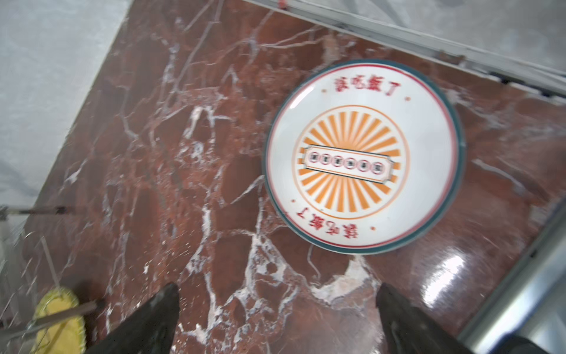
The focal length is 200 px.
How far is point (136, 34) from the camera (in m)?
0.407
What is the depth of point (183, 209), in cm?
29.3
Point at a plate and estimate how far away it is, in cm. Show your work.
Location: (364, 160)
Opposite edges: (364, 60), (364, 253)
Apparent size = 253 - 60 = 193 px
Actual size ≈ 17.9 cm
Distance = focal length × actual size / apparent size = 200 × 17.9 / 193 = 18.5 cm
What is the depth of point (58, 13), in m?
0.392
